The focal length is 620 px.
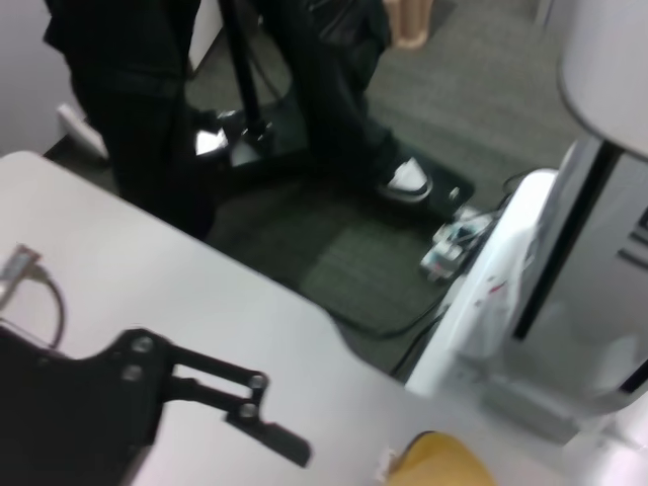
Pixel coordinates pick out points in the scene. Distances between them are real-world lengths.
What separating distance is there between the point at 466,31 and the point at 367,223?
92.0 centimetres

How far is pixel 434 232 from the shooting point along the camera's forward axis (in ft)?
5.24

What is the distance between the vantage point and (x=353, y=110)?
4.430ft

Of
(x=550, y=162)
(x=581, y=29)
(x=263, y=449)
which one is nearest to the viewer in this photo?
(x=581, y=29)

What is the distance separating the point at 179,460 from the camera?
0.49m

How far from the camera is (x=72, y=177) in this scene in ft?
2.15

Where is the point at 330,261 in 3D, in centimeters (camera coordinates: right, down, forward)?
(3.4, 4.0, 157.4)

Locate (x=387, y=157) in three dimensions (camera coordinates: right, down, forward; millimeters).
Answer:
(170, -216, 1501)

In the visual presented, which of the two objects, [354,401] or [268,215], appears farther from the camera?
[268,215]

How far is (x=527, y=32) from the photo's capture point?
210.6 centimetres

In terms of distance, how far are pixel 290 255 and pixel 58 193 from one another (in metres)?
0.97

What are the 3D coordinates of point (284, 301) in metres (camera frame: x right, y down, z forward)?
(-0.030, 0.050, 0.561)

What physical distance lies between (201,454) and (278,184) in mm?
1266

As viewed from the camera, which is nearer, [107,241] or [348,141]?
[107,241]

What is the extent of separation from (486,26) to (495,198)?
742 millimetres

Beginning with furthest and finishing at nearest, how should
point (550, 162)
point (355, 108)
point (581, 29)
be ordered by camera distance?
point (550, 162)
point (355, 108)
point (581, 29)

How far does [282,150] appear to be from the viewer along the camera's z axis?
1636mm

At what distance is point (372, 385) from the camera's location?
51.4cm

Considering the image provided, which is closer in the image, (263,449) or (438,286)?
(263,449)

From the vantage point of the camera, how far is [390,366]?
55.90 inches

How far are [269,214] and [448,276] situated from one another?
0.50m

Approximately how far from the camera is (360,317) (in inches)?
58.67

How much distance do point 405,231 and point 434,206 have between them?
0.11 m
